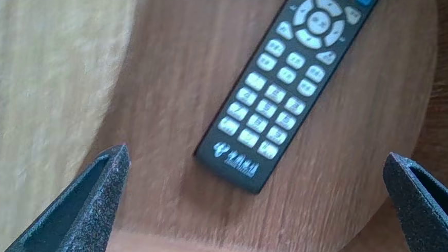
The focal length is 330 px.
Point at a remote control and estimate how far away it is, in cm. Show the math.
Pixel: (327, 6)
Edge pixels: (256, 50), (321, 90)
Span in pixels = sqrt((321 - 256)^2 + (90 - 50)^2) = 76 px
Real span ≈ 4.8 cm
Depth = focal length * real span / span in pixels = 330 * 4.8 / 76 = 20.8 cm
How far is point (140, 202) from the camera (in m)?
0.245
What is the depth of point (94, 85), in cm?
13.2
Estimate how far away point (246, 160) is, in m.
0.212
